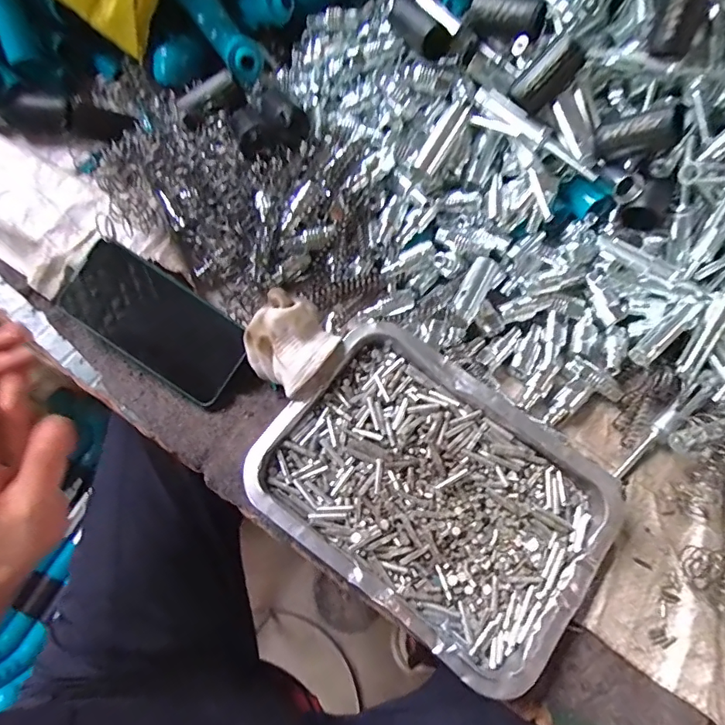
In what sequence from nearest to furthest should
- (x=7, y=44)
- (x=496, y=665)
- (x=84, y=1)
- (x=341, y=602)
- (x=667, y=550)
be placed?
1. (x=496, y=665)
2. (x=667, y=550)
3. (x=84, y=1)
4. (x=7, y=44)
5. (x=341, y=602)

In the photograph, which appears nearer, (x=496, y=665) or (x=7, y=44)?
(x=496, y=665)

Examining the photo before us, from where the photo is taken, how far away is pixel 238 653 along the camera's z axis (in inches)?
19.97

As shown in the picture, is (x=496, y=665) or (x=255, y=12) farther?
(x=255, y=12)

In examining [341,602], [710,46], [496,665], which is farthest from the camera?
[341,602]

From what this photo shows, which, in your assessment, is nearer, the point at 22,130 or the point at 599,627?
the point at 599,627

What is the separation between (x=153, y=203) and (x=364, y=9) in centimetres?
31.7

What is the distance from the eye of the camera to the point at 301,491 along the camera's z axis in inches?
14.97

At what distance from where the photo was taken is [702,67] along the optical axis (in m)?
0.43

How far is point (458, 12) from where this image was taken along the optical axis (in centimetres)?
45.1

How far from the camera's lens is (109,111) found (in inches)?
19.45

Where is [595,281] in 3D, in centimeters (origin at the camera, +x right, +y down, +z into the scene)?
(21.9, -7.6, 45.4)

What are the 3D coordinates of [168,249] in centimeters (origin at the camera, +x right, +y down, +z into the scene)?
(-17.7, -10.3, 44.1)

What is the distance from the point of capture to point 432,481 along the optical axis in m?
0.39

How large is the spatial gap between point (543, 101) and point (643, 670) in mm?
465

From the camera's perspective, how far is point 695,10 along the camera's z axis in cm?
39.1

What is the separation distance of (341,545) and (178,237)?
0.31 meters

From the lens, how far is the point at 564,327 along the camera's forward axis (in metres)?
0.45

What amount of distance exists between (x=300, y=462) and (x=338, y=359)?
89mm

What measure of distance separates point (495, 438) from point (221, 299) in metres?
0.28

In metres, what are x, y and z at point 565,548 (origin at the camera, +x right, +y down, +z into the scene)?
(0.155, 0.142, 0.368)

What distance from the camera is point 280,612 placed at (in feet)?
2.94

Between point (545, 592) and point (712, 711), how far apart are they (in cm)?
13.5
